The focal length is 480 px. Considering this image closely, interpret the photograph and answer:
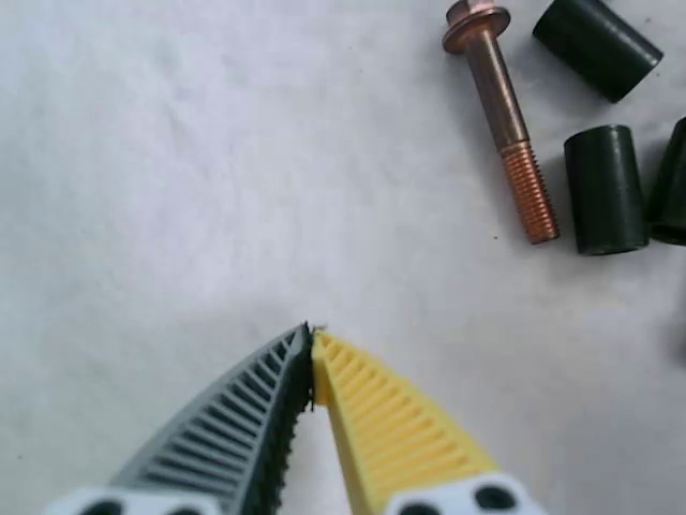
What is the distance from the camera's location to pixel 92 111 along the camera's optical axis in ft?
0.545

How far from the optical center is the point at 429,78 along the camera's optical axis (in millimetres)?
153

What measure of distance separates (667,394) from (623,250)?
4.2 cm

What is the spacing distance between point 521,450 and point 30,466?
14.3 cm

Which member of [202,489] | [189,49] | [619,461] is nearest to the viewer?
[202,489]

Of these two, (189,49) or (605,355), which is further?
(189,49)

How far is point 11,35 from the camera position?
0.172 m

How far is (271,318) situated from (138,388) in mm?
47

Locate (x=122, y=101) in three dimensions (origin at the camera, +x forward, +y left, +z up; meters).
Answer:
(0.166, 0.076, 0.054)

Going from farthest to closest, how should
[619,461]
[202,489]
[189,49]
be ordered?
[189,49] → [619,461] → [202,489]

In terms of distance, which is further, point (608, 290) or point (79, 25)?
point (79, 25)

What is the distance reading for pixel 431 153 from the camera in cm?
15.2

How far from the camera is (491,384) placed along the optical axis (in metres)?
0.137

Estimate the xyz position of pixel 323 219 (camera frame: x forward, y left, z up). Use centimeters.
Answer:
(15.2, 0.7, 1.3)

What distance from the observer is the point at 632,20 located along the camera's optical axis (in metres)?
0.151

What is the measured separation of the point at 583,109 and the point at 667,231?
4.3 centimetres

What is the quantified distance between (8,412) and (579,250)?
17.8cm

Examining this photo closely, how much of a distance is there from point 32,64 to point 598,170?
189 mm

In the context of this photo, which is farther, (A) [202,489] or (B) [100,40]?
(B) [100,40]

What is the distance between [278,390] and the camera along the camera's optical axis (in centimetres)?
10.7

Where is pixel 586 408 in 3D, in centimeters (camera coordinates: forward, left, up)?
(13.4, -6.7, -4.1)

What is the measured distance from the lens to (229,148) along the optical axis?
15.9cm

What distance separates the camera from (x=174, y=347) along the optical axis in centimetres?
15.0
